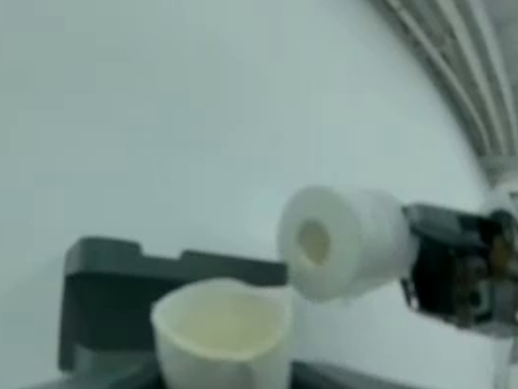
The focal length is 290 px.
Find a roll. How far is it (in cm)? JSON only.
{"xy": [345, 241], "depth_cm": 21.5}
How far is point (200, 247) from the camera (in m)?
0.30
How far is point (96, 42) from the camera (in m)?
0.28
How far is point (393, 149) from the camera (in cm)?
75.5
